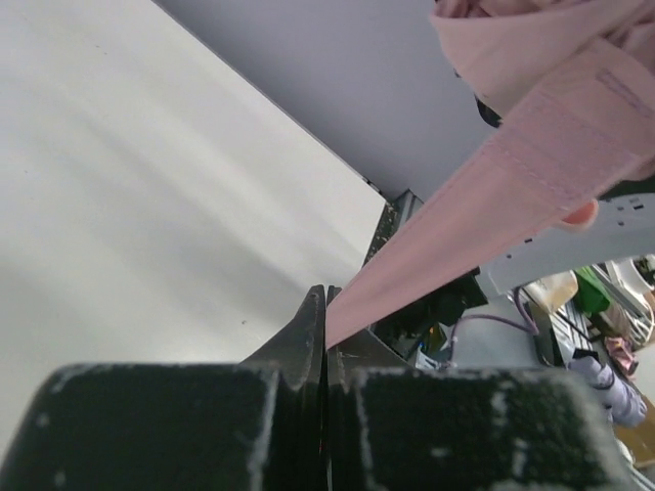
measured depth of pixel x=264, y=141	61.7 centimetres
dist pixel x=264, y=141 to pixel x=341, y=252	20.9 centimetres
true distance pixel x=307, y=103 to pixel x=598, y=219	53.4 centimetres
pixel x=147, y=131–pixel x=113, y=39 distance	16.6 centimetres
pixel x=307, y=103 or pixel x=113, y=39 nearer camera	Pixel x=113, y=39
